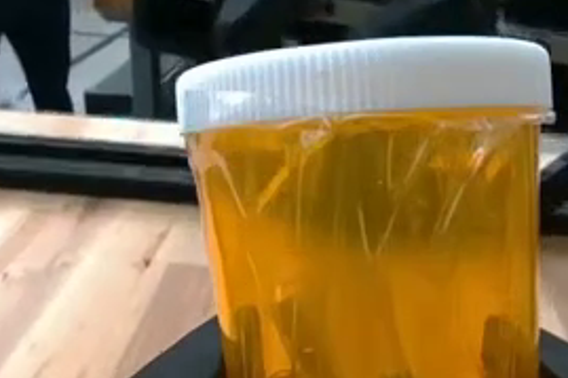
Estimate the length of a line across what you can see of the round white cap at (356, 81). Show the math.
True size ≈ 4.4 cm
Endpoints: (175, 91), (549, 71)
Size in pixels = √((549 - 175)² + (91 - 71)²) = 375 px
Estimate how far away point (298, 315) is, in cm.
7.7
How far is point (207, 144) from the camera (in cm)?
8.0
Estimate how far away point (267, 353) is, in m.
0.08
